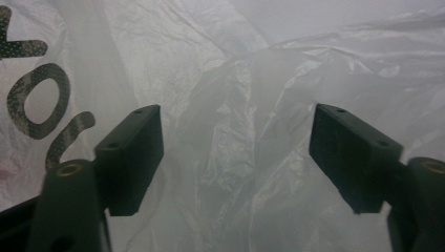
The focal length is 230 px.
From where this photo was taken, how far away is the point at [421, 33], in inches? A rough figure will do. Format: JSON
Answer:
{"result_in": 6}
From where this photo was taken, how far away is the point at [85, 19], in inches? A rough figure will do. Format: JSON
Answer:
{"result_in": 7}
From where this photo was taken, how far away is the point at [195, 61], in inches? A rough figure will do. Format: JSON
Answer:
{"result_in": 6}
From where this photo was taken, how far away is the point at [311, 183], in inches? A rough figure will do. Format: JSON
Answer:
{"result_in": 5}
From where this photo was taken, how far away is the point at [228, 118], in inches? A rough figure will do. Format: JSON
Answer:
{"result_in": 6}
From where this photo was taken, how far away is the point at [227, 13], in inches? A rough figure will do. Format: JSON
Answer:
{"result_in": 6}
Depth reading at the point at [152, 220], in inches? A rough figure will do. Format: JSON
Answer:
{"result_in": 6}
